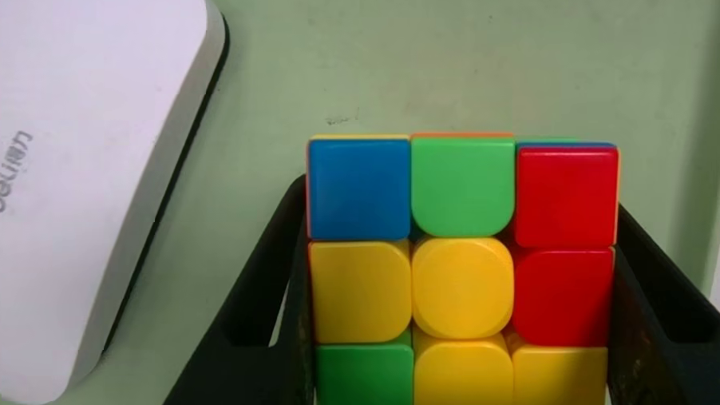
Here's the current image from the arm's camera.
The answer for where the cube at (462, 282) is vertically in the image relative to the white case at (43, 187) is down.
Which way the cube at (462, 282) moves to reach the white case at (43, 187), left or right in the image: left.
